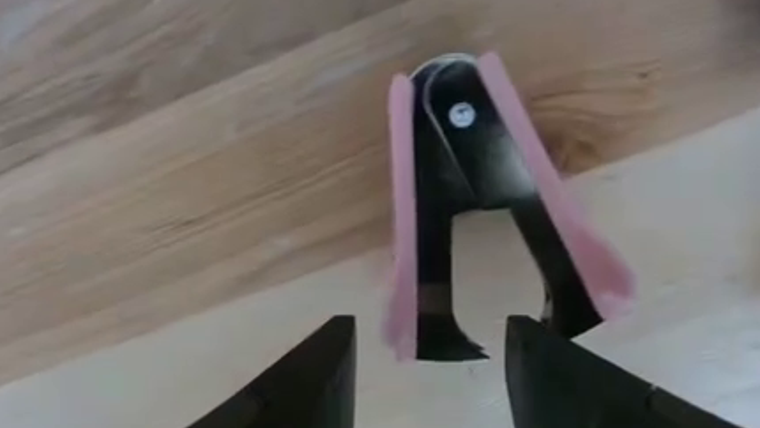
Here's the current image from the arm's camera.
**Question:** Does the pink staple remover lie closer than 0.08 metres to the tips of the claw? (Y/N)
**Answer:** Y

